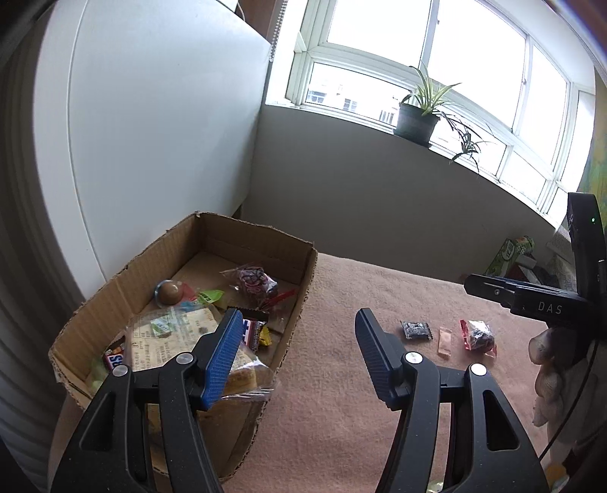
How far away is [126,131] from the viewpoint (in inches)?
6.69

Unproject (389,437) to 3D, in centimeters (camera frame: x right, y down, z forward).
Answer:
(8.4, 17.2, 15.3)

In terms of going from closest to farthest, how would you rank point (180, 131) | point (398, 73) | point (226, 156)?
point (180, 131) < point (226, 156) < point (398, 73)

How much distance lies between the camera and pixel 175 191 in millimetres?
316

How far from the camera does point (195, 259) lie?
0.950 ft

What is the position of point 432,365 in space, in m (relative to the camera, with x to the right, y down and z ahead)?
(0.049, 0.042, 0.068)

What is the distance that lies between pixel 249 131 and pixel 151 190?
0.423m

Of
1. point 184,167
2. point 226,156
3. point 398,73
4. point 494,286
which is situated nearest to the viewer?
point 494,286

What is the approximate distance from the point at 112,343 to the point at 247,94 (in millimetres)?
581

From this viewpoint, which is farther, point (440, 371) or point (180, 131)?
point (180, 131)

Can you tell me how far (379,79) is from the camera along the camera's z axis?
1.089m

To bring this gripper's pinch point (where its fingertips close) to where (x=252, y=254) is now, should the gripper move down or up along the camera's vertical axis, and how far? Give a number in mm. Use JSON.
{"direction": "up", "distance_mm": 31}

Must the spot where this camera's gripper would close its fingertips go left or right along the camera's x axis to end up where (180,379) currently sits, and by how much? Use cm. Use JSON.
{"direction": "left", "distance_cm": 3.9}

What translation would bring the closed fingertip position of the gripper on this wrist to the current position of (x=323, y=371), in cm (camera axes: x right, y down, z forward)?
(2.4, 8.3, 7.7)

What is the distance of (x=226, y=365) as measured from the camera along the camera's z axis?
0.283 ft

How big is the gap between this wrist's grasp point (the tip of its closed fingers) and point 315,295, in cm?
16.3

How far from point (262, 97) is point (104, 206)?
598 mm

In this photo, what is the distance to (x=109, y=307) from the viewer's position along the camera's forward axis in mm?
161

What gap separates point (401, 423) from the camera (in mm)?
48

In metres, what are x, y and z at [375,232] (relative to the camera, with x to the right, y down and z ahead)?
(0.277, -0.070, 0.809)

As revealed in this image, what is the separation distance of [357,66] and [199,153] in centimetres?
123.9

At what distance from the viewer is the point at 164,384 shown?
0.058 m

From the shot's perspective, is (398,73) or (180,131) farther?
(398,73)

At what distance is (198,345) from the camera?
0.272ft

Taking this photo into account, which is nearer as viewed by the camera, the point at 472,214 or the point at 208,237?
the point at 208,237

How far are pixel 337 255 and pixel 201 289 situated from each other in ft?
2.238

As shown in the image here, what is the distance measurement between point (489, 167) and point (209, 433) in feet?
6.653
